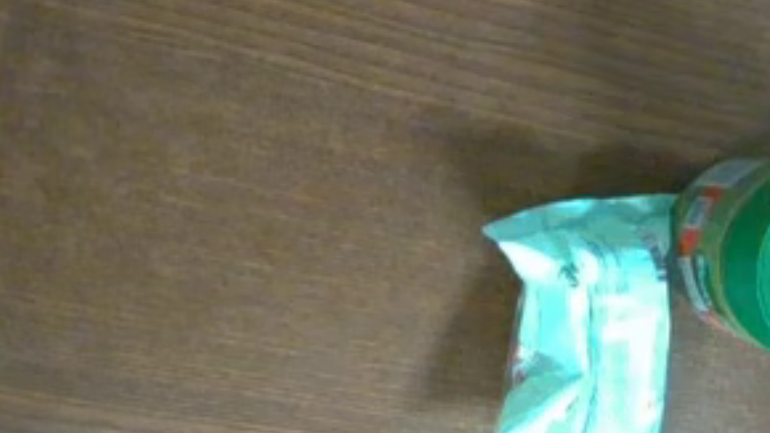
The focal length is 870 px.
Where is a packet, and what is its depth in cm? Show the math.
Location: (582, 248)
Edge pixels: (512, 364), (666, 362)
Apparent size = sqrt((666 - 512)^2 + (364 - 362)^2) = 154 px
Real size: about 5.5 cm
Depth = focal length * real size / apparent size = 870 * 5.5 / 154 = 31.1 cm
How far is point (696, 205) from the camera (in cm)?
31.3
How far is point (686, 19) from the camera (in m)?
0.332
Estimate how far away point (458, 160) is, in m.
0.337
